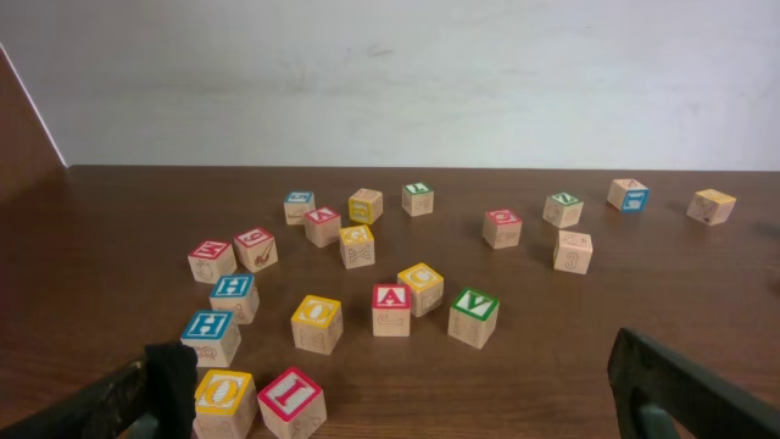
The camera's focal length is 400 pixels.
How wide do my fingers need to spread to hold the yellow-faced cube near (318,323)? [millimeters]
roughly 40 millimeters

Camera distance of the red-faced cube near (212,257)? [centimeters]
36.8 centimeters from the camera.

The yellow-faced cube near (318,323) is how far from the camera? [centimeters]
Somewhere near 29.3 centimeters.

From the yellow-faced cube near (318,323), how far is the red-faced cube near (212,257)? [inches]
The distance is about 5.6 inches.

